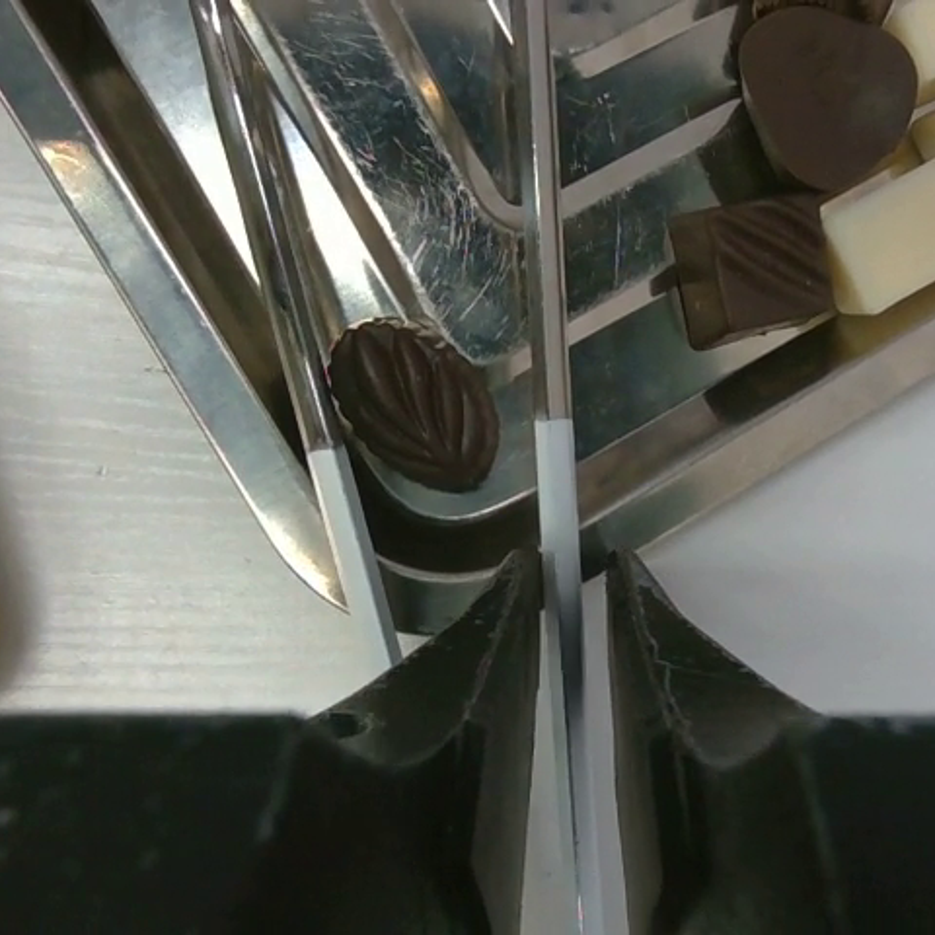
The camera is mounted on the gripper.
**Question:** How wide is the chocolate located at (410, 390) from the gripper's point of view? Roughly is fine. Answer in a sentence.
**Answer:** The chocolate located at (410, 390) is roughly 1 inch across.

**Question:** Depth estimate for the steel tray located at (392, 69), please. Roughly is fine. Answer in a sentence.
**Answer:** Along the camera's viewing axis, the steel tray located at (392, 69) is 6 inches out.

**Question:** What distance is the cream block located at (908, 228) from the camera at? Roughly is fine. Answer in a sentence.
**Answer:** As far as I can tell, the cream block located at (908, 228) is 6 inches from the camera.

